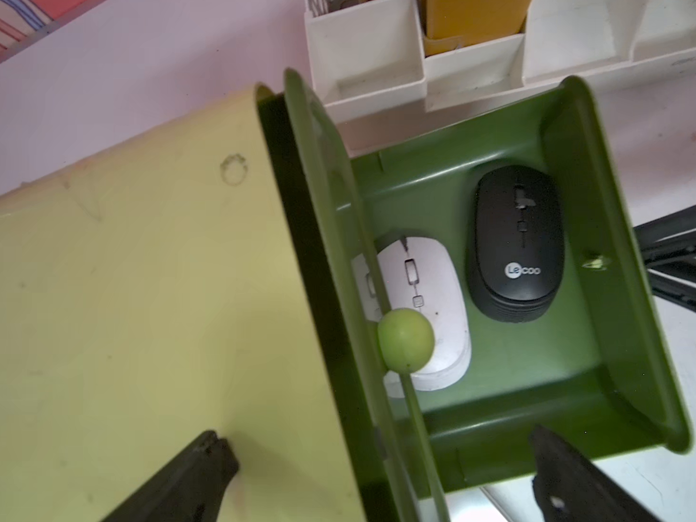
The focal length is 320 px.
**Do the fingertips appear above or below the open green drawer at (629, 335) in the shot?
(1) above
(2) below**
(2)

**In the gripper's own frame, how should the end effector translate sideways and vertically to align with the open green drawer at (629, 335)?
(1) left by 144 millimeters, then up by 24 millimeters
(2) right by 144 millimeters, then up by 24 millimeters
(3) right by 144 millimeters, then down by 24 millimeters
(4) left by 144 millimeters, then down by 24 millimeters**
(3)

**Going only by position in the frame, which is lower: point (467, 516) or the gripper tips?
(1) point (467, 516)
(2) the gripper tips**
(1)

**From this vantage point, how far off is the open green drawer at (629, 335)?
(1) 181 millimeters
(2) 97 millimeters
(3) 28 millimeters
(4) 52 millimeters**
(1)

